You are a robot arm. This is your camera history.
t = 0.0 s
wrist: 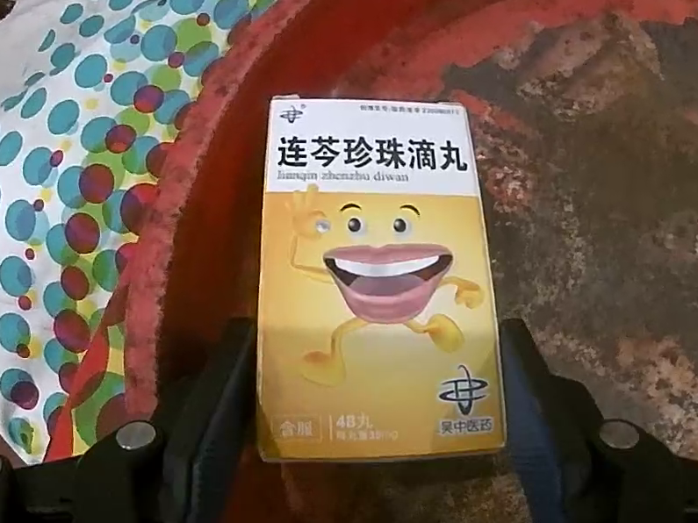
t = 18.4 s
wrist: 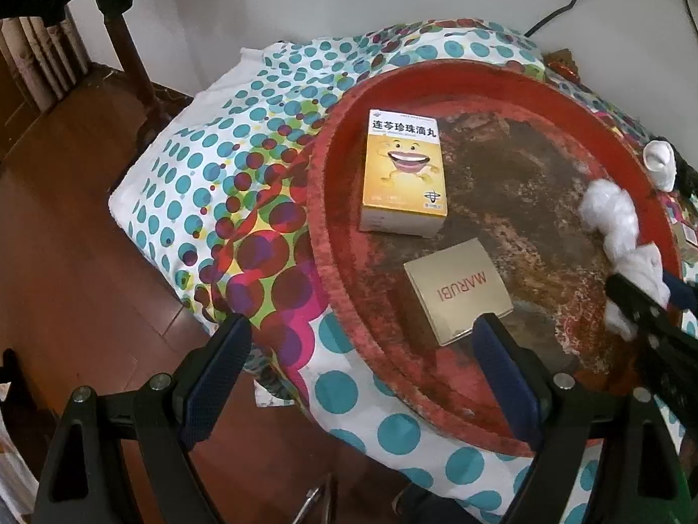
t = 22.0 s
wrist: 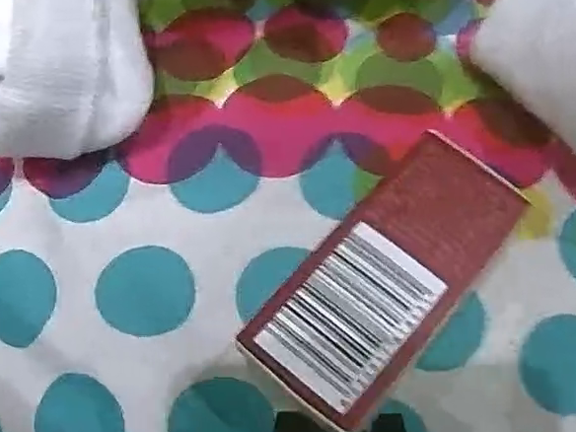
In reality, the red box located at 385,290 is 3cm wide.
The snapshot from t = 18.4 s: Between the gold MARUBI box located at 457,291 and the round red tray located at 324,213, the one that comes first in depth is the gold MARUBI box.
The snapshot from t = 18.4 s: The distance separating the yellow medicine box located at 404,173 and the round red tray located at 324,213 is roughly 6cm.
